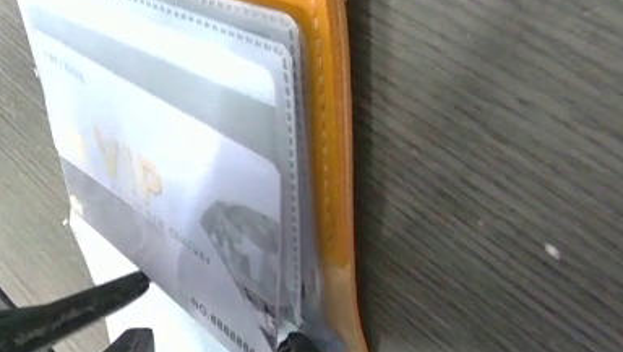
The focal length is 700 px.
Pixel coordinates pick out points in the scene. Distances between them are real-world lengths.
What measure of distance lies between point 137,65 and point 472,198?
70 mm

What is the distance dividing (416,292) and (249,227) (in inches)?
1.27

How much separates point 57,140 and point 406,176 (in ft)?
0.341

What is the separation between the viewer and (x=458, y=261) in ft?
0.377

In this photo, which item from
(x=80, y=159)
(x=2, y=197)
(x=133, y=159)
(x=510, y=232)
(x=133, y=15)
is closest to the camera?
(x=510, y=232)

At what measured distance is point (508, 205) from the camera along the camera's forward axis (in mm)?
103

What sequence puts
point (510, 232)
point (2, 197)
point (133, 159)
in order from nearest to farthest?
point (510, 232)
point (133, 159)
point (2, 197)

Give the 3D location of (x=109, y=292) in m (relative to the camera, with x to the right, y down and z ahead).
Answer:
(-0.049, 0.028, 0.166)

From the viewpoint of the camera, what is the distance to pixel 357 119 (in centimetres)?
11.6

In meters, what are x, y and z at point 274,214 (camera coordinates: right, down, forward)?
(-0.007, 0.007, 0.123)

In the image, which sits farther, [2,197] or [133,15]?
[2,197]

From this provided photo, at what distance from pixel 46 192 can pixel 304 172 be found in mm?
143

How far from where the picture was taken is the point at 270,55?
0.359ft

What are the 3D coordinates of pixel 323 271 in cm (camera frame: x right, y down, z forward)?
(0.2, 1.7, 12.7)

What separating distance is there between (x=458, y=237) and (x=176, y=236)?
6.6cm

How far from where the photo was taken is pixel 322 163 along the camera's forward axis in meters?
0.116

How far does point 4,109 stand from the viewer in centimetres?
22.3

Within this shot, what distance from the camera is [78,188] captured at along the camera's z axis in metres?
0.182

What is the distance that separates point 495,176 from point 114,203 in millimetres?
100

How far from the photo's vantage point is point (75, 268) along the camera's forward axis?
0.800ft

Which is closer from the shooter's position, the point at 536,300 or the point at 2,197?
the point at 536,300

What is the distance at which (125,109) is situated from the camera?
5.75 inches

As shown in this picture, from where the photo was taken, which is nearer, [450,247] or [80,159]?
[450,247]
